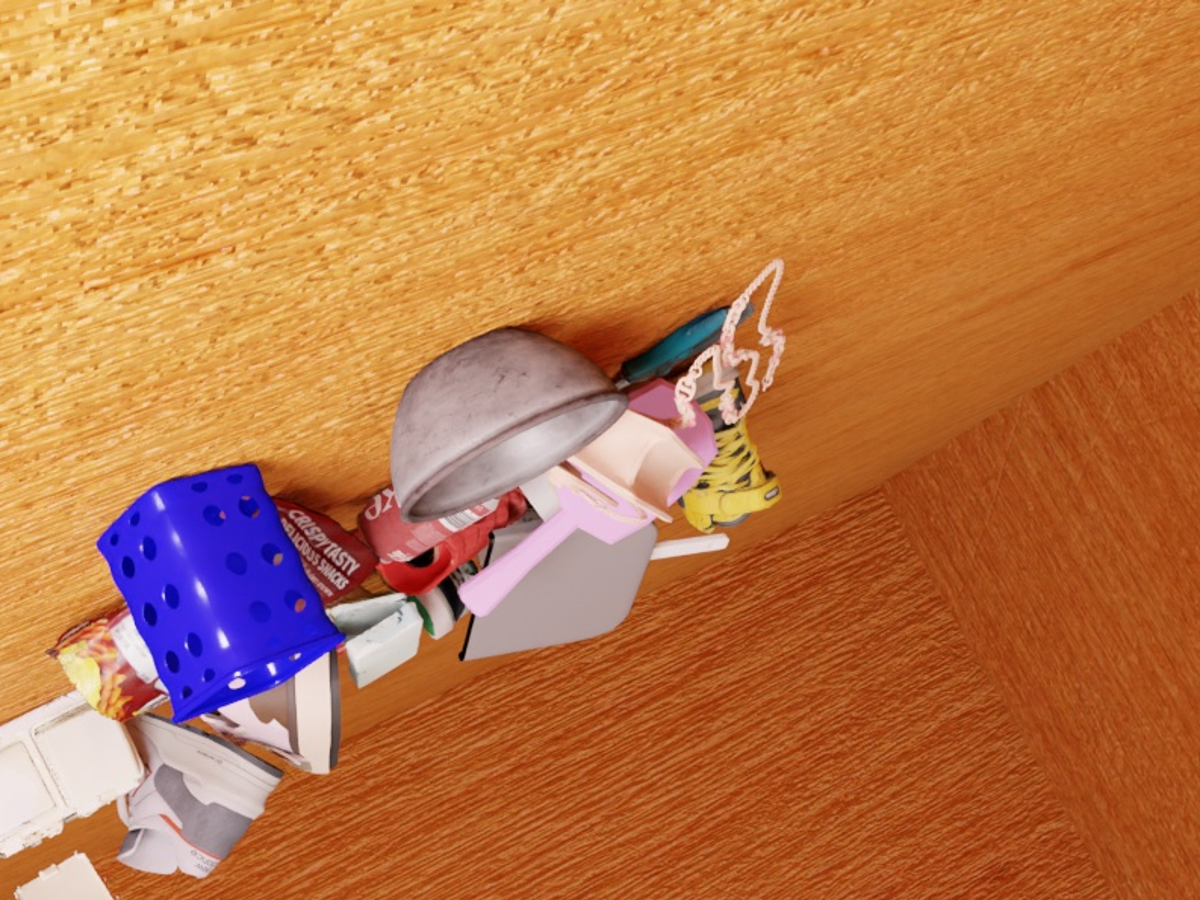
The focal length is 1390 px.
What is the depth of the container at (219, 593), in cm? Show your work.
Opposite edges: (168, 480), (262, 693)
Real size ≈ 13.0 cm
Size in the image = sqrt((262 - 168)^2 + (693 - 480)^2) = 233 px
Distance = focal length * real size / size in the image = 1390 * 13.0 / 233 = 77.6 cm
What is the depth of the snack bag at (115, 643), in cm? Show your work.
Opposite edges: (79, 692), (343, 527)
Real size ≈ 21.1 cm
Size in the image = sqrt((343 - 79)^2 + (692 - 527)^2) = 311 px
Distance = focal length * real size / size in the image = 1390 * 21.1 / 311 = 94.3 cm
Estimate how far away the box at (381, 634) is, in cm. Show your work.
Opposite edges: (343, 649), (423, 618)
Real size ≈ 7.4 cm
Size in the image = sqrt((423 - 343)^2 + (649 - 618)^2) = 86 px
Distance = focal length * real size / size in the image = 1390 * 7.4 / 86 = 119.6 cm
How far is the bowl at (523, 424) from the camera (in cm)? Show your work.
Opposite edges: (400, 517), (626, 397)
Real size ≈ 14.6 cm
Size in the image = sqrt((626 - 400)^2 + (517 - 397)^2) = 256 px
Distance = focal length * real size / size in the image = 1390 * 14.6 / 256 = 79.3 cm
